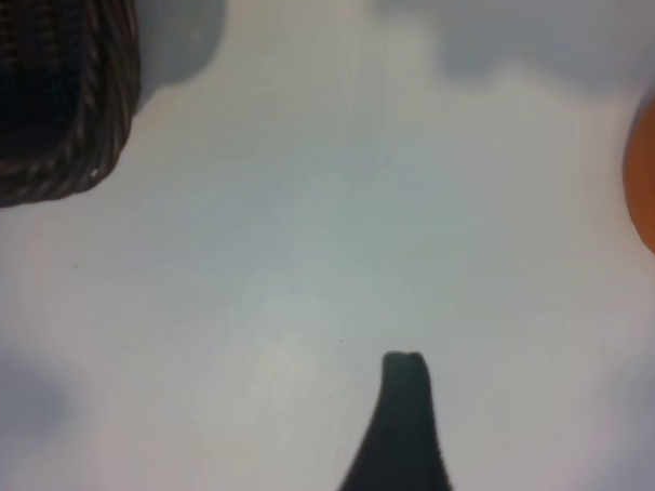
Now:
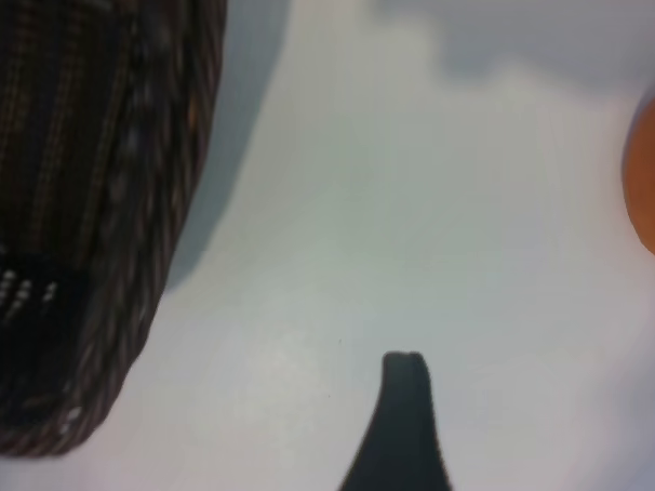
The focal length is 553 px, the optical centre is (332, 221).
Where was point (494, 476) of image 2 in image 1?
[494, 476]
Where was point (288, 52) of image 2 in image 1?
[287, 53]
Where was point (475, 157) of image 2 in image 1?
[474, 157]
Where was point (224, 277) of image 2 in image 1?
[224, 278]
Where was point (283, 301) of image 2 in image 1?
[283, 301]
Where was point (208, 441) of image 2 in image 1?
[208, 441]
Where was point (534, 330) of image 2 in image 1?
[534, 330]
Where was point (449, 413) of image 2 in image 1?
[448, 413]
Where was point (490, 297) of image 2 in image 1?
[489, 298]
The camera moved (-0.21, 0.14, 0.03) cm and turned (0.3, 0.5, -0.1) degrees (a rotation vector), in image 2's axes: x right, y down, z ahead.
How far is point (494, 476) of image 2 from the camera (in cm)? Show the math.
In image 1: (494, 476)
Lens distortion: small
Without the rotation = (494, 476) rotated by (-0.3, -0.5, 0.1) degrees = (489, 479)
Shift in x = 489 - 494 = -5 px, too small to triangulate
Depth ≈ 23.2 cm
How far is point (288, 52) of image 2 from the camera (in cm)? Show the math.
In image 1: (287, 53)
Lens distortion: small
Without the rotation = (287, 53) rotated by (-0.3, -0.5, 0.1) degrees = (283, 56)
Shift in x = 283 - 288 = -5 px, too small to triangulate
Depth ≈ 22.7 cm
